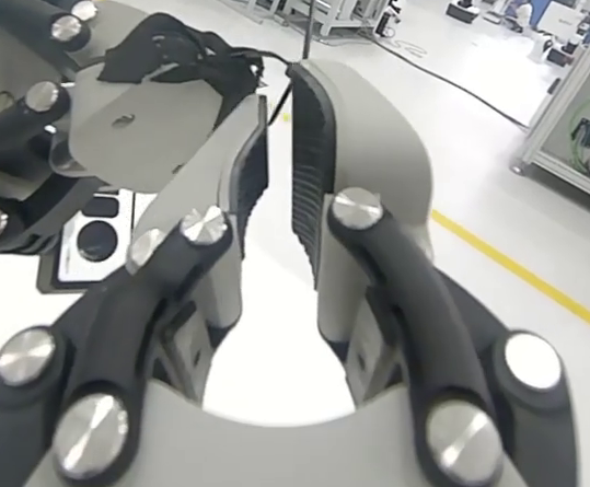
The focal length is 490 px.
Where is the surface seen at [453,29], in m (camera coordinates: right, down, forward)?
(1.931, -2.566, 5.439)

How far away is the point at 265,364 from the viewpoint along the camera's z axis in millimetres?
479

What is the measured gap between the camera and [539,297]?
2.085 meters

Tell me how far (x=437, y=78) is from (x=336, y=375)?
419.1 cm

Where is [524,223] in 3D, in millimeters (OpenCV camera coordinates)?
(1146, -131, 2540)

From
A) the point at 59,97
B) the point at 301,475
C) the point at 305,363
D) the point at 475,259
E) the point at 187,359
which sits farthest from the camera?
the point at 475,259

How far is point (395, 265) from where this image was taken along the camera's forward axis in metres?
0.081

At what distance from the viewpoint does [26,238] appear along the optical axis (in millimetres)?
135

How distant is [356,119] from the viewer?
95mm

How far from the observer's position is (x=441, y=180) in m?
2.610

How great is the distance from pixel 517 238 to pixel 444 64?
2.775 metres

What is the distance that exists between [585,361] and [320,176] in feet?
6.780

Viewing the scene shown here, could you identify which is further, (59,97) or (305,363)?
(305,363)

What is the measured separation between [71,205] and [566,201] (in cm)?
329.6

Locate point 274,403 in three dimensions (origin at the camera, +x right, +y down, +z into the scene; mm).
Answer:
(-18, 119, 457)

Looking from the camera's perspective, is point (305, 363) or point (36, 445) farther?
point (305, 363)

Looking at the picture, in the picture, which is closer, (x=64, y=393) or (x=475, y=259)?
(x=64, y=393)

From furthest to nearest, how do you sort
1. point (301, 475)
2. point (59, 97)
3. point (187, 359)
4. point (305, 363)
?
1. point (305, 363)
2. point (59, 97)
3. point (187, 359)
4. point (301, 475)

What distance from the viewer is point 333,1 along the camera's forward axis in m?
3.645

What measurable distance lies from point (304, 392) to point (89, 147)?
1.278ft

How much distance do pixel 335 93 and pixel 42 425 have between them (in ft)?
0.238

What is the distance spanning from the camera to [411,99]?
344.8cm

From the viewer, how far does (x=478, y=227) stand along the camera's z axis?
2357 mm
